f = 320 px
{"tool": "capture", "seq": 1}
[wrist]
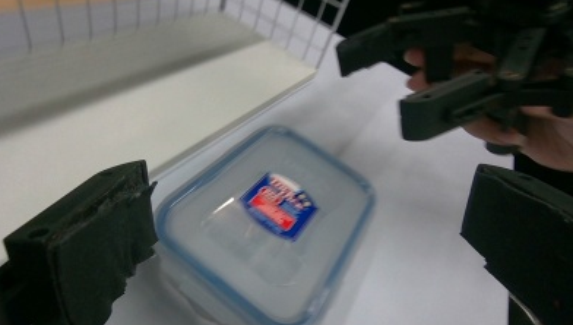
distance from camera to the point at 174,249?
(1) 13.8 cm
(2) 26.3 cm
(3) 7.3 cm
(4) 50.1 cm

1

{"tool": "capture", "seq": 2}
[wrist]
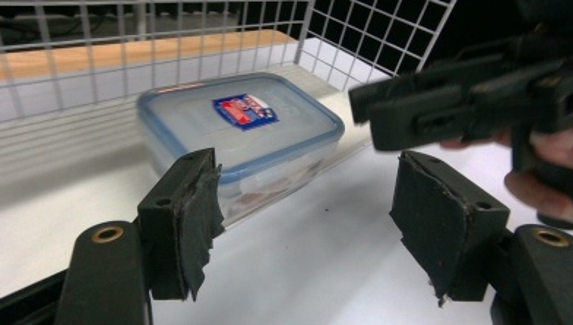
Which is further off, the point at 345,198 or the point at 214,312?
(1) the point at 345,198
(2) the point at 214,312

1

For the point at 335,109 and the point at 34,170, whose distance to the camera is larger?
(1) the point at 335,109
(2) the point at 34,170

1

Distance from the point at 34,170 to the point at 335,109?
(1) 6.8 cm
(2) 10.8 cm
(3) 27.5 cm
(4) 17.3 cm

3

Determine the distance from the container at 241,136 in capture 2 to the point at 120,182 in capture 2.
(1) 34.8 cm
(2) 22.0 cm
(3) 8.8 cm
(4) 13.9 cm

3

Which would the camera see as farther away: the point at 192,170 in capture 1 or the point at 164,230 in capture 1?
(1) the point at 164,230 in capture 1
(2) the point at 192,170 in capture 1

2

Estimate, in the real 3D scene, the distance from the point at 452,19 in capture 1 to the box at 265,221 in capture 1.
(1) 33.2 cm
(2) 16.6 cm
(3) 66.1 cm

2

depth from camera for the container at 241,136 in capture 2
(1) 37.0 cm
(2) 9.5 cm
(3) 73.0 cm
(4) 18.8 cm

4

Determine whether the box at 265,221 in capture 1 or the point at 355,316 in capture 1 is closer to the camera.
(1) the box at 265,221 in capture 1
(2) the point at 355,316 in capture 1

1

